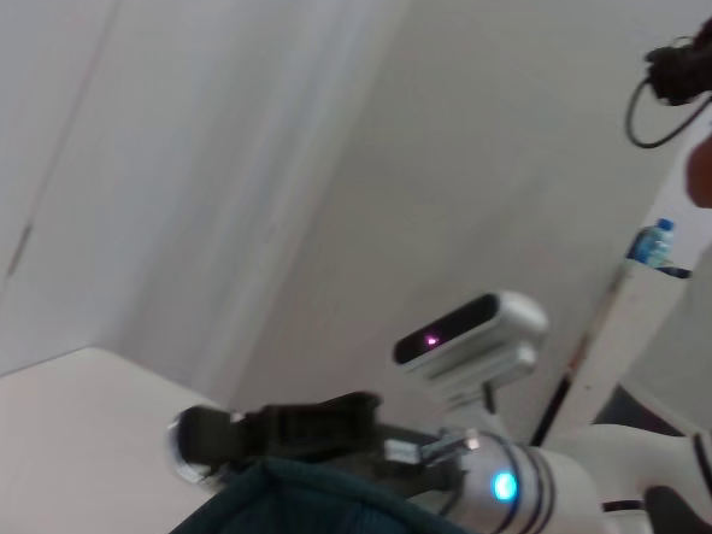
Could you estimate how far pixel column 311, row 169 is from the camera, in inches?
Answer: 56.8 inches
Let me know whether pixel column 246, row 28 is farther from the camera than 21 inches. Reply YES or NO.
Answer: YES
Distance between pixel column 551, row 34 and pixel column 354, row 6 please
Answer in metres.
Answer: 0.658 metres
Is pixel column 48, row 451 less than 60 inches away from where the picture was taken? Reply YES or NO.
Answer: YES
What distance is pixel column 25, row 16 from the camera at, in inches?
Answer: 17.8 inches
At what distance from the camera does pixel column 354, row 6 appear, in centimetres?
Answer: 119.4 centimetres
